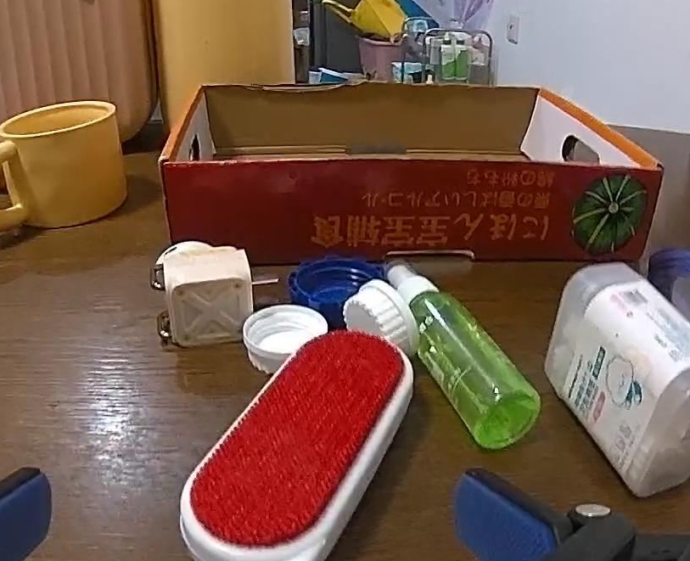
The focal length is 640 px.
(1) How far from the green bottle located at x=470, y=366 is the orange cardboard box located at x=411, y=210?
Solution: 142 mm
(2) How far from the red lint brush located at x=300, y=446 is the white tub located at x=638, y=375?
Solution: 132 mm
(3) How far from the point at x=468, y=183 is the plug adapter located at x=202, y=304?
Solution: 176 mm
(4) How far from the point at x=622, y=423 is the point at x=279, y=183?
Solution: 229 mm
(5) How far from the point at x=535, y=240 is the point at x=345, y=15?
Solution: 2644 mm
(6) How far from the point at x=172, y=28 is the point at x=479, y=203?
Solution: 353 mm
